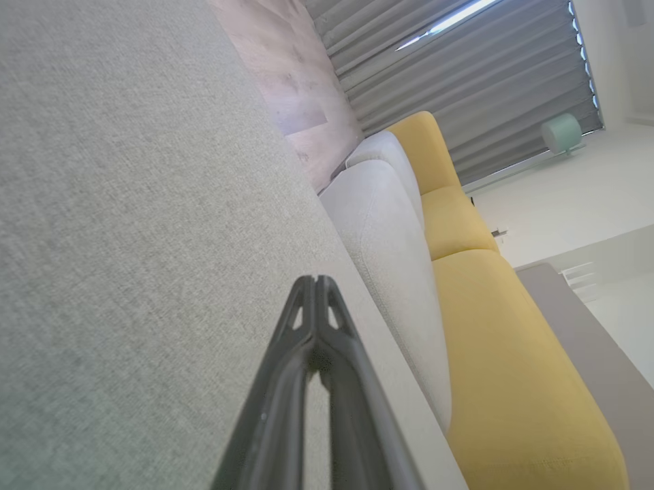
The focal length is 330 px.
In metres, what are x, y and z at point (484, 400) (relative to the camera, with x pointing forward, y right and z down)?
(0.876, 0.419, 0.414)

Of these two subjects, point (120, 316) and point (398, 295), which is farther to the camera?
point (398, 295)

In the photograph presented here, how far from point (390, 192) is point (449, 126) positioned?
8.854 feet

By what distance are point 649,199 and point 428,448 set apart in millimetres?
2290

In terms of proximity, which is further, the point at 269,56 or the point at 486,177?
the point at 486,177

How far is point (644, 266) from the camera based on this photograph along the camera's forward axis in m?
1.741

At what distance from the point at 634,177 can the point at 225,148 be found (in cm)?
282.1

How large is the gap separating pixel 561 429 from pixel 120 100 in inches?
38.91

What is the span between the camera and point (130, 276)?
0.137 m

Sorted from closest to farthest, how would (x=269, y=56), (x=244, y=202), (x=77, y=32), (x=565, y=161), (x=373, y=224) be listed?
1. (x=77, y=32)
2. (x=244, y=202)
3. (x=373, y=224)
4. (x=269, y=56)
5. (x=565, y=161)

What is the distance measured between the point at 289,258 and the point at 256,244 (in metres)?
0.041

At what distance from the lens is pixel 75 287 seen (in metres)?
0.116

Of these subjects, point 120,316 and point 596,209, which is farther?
point 596,209

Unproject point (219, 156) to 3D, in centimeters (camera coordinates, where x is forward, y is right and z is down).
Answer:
(22.9, -7.5, -6.1)

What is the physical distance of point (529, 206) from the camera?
2.479 meters

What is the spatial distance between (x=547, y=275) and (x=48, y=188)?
80.54 inches

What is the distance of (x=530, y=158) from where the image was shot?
134.40 inches

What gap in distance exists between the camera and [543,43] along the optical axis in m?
3.037

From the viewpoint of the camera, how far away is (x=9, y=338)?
9.4 cm

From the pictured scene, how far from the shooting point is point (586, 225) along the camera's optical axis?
193.7 cm

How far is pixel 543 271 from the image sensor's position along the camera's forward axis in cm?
178.6

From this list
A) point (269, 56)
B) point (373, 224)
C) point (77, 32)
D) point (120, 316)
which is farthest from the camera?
point (269, 56)

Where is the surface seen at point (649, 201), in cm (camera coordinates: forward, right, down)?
(185.6, 178.7, -24.1)
